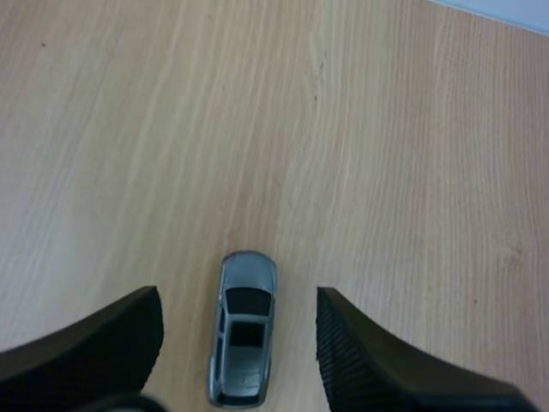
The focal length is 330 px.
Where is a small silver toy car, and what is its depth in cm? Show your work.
Pixel: (245, 341)
Opposite edges: (215, 327), (271, 332)
Apparent size = √((271 - 215)² + (332 - 327)²) = 56 px
Physical size ≈ 2.4 cm
Distance = focal length · physical size / apparent size = 330 · 2.4 / 56 = 14.1 cm
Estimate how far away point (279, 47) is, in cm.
19.9
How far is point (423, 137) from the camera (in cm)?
20.2
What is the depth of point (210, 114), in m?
0.18
